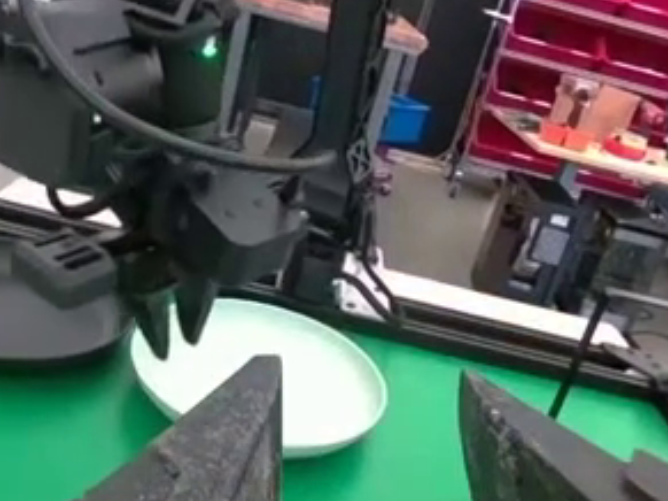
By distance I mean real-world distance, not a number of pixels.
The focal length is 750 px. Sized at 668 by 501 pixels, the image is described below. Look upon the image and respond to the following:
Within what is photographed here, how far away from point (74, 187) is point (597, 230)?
2614 mm

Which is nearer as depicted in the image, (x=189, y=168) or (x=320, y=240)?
(x=189, y=168)

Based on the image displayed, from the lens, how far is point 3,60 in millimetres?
317

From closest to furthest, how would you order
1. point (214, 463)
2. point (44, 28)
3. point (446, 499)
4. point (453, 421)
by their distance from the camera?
point (214, 463)
point (44, 28)
point (446, 499)
point (453, 421)

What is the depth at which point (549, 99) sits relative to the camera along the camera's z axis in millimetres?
3672

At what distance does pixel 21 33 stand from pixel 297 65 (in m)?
2.922

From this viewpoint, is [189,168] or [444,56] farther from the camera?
[444,56]

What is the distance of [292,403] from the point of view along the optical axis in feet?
1.798

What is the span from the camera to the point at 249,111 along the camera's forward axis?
9.062 ft

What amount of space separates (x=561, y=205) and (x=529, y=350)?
6.994ft

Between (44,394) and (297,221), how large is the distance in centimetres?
21.8

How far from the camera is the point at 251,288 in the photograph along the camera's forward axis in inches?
27.31

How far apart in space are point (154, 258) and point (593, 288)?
8.527 feet

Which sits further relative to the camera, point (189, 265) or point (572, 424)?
point (572, 424)

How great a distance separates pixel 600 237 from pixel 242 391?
281.6 cm

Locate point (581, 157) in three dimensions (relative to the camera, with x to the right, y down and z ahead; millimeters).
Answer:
(885, -334, 2721)

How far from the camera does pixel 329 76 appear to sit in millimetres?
618

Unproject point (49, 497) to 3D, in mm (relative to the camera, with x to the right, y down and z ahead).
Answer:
(-158, 136, 399)

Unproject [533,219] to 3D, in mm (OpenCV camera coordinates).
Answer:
(716, -112, 2729)

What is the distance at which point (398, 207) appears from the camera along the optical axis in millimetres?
3559

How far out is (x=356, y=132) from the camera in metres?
0.640

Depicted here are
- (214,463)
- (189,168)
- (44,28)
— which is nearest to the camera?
(214,463)

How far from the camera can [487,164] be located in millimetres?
3568
